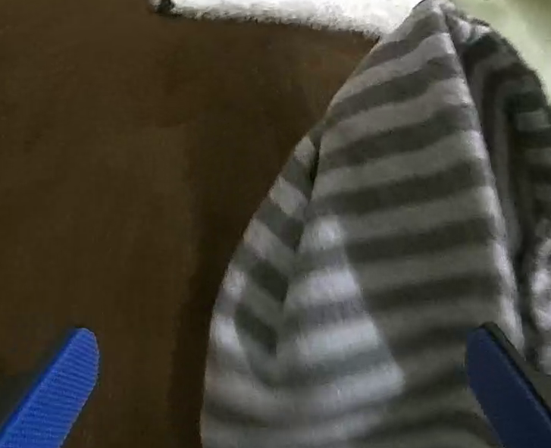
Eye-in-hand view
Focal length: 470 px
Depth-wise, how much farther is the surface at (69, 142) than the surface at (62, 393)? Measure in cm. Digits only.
8.8
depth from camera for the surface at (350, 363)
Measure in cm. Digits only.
14.3
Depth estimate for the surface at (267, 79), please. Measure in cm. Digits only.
22.5
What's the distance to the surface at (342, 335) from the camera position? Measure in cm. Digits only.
14.4
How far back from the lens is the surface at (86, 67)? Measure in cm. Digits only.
19.7
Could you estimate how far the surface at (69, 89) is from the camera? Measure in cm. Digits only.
18.9
